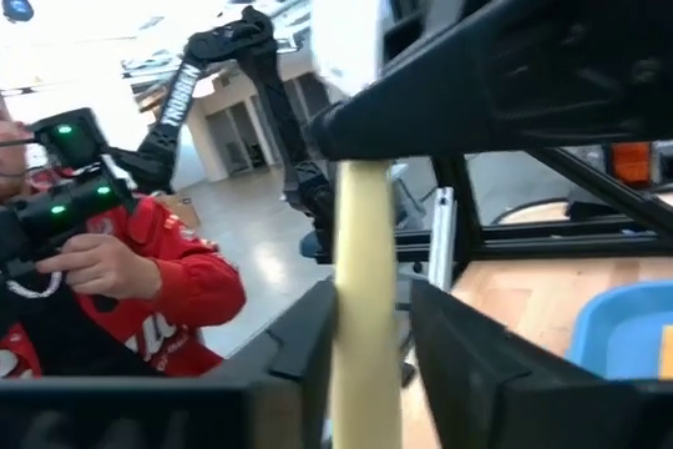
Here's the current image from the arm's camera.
**in my own camera frame should I move up or down so I'm pointing straight at the utensil @ (364, 248)**
up

